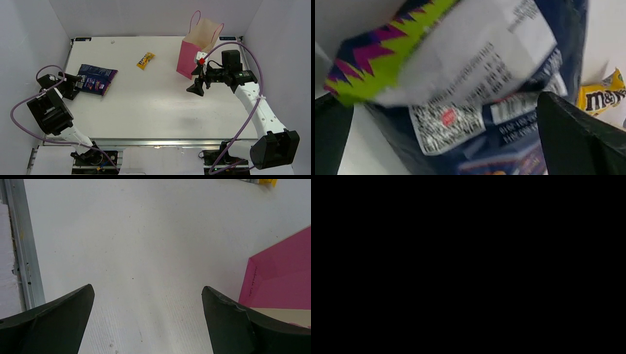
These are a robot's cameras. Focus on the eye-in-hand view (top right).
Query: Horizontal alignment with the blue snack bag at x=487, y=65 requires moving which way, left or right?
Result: Right
